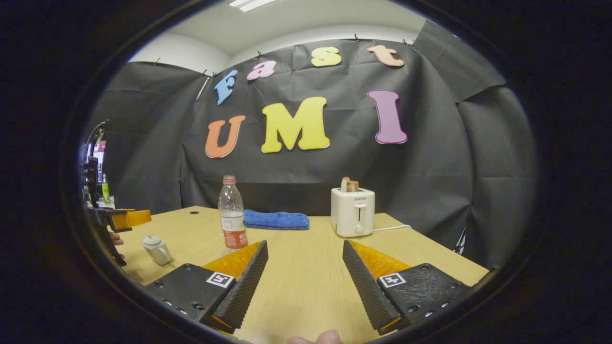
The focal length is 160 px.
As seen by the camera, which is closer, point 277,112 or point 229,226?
point 229,226

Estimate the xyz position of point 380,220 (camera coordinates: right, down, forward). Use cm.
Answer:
(31.0, 15.5, 56.6)

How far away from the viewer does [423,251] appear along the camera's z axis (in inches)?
10.81

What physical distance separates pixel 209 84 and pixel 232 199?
142.2 cm

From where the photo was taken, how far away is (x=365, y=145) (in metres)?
0.609

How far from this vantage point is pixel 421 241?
334 millimetres

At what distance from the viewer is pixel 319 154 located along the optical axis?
0.678m

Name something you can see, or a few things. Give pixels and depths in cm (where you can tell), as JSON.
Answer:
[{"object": "bottle", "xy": [232, 215], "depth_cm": 29.5}, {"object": "teapot", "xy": [156, 248]}, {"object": "white toaster", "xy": [353, 210], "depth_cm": 42.8}]

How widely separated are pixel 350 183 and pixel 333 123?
34.0 cm

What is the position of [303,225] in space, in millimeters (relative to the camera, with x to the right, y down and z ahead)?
(1, 158, 557)

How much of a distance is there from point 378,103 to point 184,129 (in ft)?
4.277

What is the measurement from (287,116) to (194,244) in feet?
2.415

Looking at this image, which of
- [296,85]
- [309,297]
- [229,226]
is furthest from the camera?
[296,85]

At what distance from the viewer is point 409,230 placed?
435 millimetres

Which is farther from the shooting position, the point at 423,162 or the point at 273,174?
the point at 273,174

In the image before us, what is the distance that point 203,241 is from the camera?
0.374 meters

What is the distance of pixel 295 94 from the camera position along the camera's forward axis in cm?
70.7

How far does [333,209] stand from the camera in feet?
1.910
